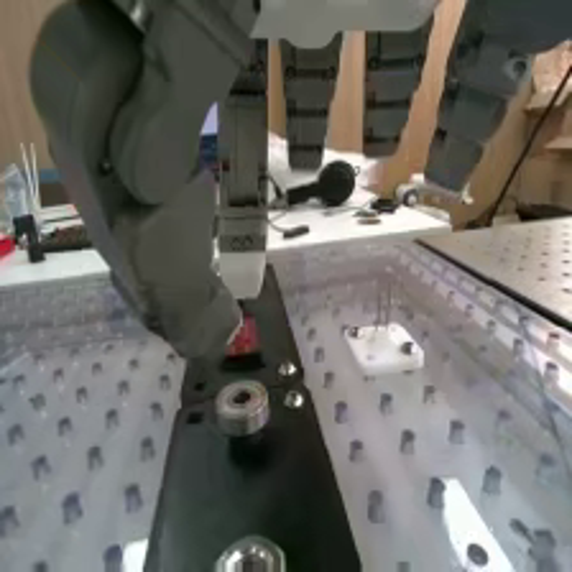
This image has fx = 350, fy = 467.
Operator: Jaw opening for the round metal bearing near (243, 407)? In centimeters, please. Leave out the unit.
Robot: 2.3
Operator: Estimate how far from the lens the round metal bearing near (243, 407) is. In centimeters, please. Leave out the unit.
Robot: 14.7
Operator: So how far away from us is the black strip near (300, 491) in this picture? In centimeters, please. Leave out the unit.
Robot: 13.2
